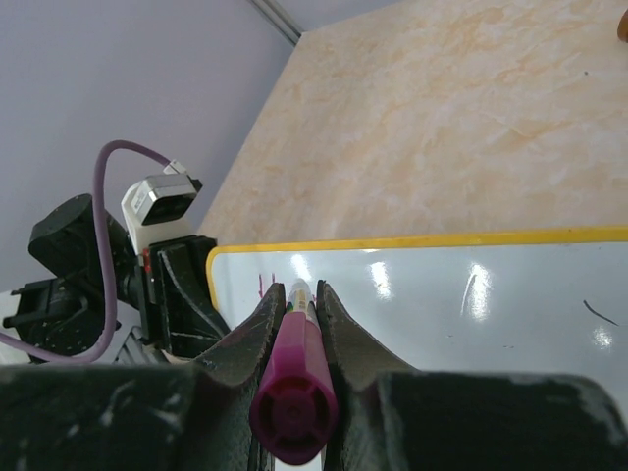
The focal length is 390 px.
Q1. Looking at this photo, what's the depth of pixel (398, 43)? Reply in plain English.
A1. 0.581 m.

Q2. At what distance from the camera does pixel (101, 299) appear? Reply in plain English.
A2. Its depth is about 0.377 m.

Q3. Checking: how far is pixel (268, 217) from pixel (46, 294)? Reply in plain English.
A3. Around 0.328 m.

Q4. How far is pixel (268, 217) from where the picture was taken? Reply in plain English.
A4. Pixel (268, 217) sits about 0.629 m away.

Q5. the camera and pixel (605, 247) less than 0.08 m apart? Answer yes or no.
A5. No

